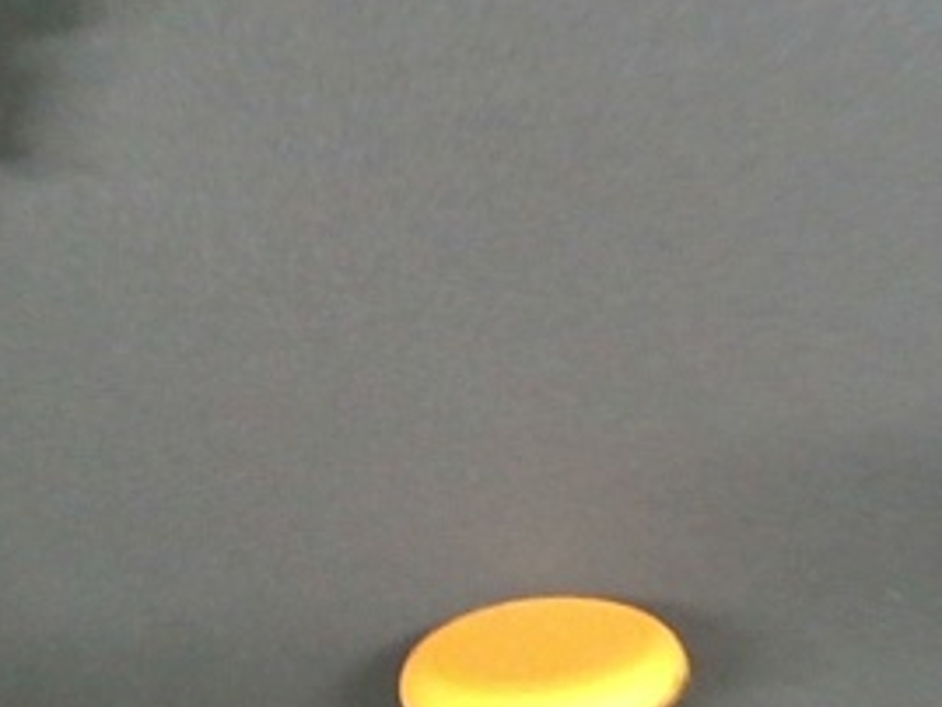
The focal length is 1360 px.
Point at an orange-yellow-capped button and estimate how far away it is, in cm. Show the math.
Pixel: (530, 677)
Edge pixels: (400, 679), (684, 679)
Apparent span = 684 - 400 = 284 px
Actual span ~ 3.9 cm
Distance from the camera = focal length * actual span / apparent span = 1360 * 3.9 / 284 = 18.7 cm
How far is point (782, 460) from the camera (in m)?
0.20
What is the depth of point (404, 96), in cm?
19.5
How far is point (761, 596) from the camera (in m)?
0.21
